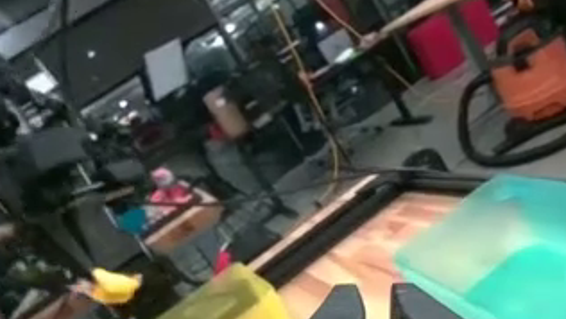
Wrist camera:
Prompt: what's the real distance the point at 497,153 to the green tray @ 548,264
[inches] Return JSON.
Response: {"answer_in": 117.7}

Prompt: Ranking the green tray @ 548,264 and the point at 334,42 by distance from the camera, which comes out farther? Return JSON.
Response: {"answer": "point at 334,42"}

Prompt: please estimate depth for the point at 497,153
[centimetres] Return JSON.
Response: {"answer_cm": 326.2}

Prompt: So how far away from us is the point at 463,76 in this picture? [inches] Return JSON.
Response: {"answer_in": 191.6}

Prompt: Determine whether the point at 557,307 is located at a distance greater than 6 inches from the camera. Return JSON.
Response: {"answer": true}

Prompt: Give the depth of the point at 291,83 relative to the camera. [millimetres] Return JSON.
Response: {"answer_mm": 4491}

